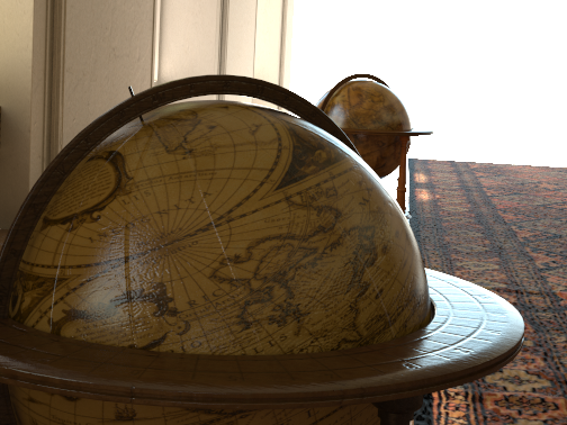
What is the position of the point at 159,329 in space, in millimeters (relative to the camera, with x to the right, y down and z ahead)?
(-209, 197, 1683)

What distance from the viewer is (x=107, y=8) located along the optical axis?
9706 millimetres

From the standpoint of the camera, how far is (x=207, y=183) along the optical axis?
1765 millimetres

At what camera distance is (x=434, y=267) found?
296 inches

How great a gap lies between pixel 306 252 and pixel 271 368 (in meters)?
0.23

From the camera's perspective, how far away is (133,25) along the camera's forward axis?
10.7 meters

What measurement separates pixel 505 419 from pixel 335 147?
105 inches

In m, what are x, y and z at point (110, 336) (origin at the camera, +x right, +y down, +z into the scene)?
(-0.29, 0.21, 1.70)

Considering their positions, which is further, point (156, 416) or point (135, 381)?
point (156, 416)

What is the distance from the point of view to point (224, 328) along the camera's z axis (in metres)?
1.68

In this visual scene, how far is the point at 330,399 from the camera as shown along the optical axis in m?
1.54

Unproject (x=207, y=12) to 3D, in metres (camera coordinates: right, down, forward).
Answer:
(-1.21, -3.18, 15.73)

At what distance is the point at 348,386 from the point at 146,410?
14.5 inches

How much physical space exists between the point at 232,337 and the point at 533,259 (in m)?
6.69

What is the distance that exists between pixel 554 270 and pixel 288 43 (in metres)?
17.8

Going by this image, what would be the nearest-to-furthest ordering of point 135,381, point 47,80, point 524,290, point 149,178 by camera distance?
point 135,381, point 149,178, point 524,290, point 47,80

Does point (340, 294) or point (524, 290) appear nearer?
point (340, 294)

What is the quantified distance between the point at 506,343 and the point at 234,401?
0.59m

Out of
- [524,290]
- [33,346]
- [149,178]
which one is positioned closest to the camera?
[33,346]

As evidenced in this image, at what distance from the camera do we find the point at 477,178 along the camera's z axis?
46.6 feet

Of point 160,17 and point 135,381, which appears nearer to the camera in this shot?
point 135,381

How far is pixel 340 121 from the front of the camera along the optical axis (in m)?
8.31

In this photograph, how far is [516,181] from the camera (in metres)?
14.0
